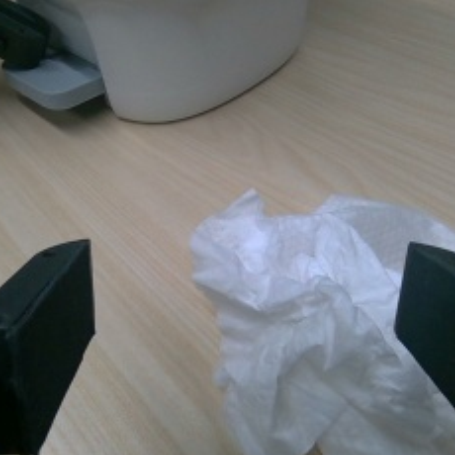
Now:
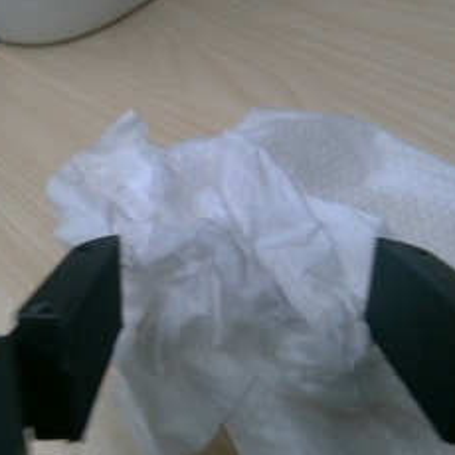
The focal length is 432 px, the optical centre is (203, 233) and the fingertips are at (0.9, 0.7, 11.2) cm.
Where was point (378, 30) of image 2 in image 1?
[431, 139]
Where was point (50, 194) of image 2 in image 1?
[192, 246]
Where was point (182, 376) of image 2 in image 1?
[291, 396]
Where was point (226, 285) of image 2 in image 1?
[341, 324]
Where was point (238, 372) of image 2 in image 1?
[335, 396]
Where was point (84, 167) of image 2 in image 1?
[212, 228]
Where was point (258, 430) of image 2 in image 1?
[351, 442]
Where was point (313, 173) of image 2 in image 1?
[383, 250]
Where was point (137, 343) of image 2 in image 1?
[254, 366]
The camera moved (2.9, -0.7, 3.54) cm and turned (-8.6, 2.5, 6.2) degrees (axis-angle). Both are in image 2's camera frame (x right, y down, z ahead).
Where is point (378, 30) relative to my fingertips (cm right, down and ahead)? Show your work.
In image 1: (431, 139)
Lens distortion: small
Corrected for the turn = (431, 139) rotated by (8.6, -2.5, -6.2) degrees = (403, 47)
Parallax in x = 403 - 378 = 25 px
Pixels from centre = 403 - 203 = 200 px
Depth = (focal length * move right - pixels from centre * move ahead) / parallax = (432 * 2.9 - 200 * 3.54) / 25 = (1252.8 - 708) / 25 = 544.8 / 25 = 21.8 cm
Right of the camera ~ 8.9 cm
Down from the camera ~ -10.3 cm
From the fingertips = (right, down, depth) - fingertips = (8.9, -10.3, 21.8) - (0.9, 0.7, 11.2) = (8.0, -11.0, 10.6) cm
Would closing now pinch that exact spot? no
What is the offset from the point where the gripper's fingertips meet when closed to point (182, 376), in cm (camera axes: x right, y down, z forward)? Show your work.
In image 1: (291, 396)
Lens distortion: small
Corrected for the turn = (291, 396) rotated by (8.6, -2.5, -6.2) degrees = (281, 316)
Parallax in x = 281 - 182 = 99 px
Pixels from centre = 281 - 203 = 78 px
Depth = (focal length * move right - pixels from centre * move ahead) / parallax = (432 * 2.9 - 78 * 3.54) / 99 = (1252.8 - 276.12) / 99 = 976.68 / 99 = 9.9 cm
Right of the camera = (x - centre x) * depth / focal length = (182 - 203) * 9.9 / 432 = -0.5 cm
Down from the camera = (y - centre y) * depth / focal length = (376 - 233) * 9.9 / 432 = 3.3 cm
From the fingertips = (right, down, depth) - fingertips = (-0.5, 3.3, 9.9) - (0.9, 0.7, 11.2) = (-1.4, 2.6, -1.3) cm
Would closing now pinch that exact spot? no
